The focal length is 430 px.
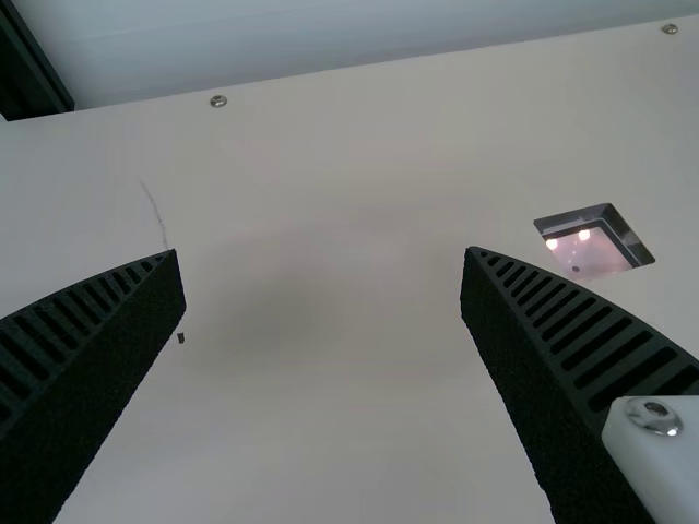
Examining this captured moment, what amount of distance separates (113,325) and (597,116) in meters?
0.387

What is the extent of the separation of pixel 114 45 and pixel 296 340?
0.304m

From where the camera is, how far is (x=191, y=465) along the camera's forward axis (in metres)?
0.204

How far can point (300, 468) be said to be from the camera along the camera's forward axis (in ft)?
0.671

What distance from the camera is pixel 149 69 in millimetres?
380

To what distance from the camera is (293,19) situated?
0.380 m

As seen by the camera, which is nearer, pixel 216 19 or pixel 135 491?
pixel 135 491

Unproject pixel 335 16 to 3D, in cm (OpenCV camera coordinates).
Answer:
(-1.3, -22.0, 39.0)

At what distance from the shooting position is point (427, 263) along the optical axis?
0.885 ft

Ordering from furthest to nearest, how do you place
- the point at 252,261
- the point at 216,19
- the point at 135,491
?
the point at 216,19, the point at 252,261, the point at 135,491

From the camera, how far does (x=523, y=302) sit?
0.329 ft

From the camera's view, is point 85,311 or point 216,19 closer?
point 85,311

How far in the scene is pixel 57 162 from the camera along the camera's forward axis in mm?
312

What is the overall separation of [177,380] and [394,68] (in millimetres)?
314

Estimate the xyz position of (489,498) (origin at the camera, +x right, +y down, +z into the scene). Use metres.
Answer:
(0.066, 0.115, 0.199)

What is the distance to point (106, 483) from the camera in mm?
200

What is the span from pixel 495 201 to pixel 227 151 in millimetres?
200

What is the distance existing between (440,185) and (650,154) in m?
0.170

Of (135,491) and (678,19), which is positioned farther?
(678,19)

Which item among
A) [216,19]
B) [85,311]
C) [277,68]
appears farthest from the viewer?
[277,68]

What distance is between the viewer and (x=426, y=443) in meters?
0.212

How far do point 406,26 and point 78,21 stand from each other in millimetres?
287

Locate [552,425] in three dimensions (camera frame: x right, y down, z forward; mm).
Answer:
(38, 32, 79)
